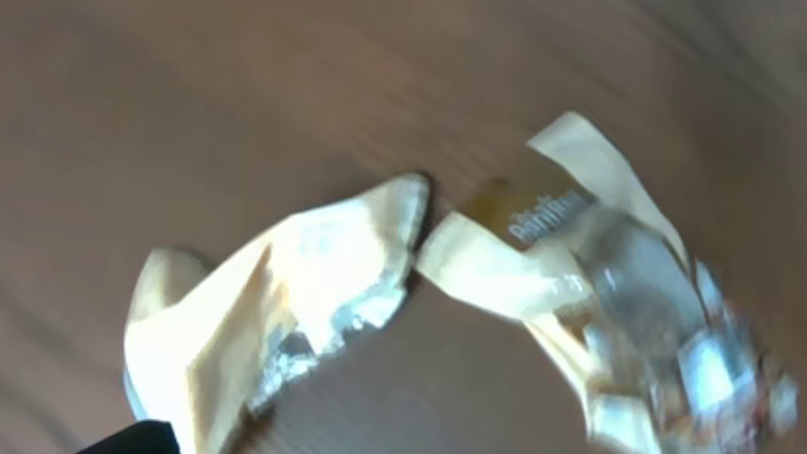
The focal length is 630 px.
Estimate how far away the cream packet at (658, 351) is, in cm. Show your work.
Actual span ≈ 22.2 cm
Opposite edges: (489, 182), (755, 448)
Apparent span = sqrt((755 - 489)^2 + (448 - 182)^2) = 376 px
Distance = focal length * actual span / apparent span = 630 * 22.2 / 376 = 37.2 cm
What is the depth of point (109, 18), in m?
0.448
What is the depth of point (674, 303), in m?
0.386
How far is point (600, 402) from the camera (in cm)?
34.7
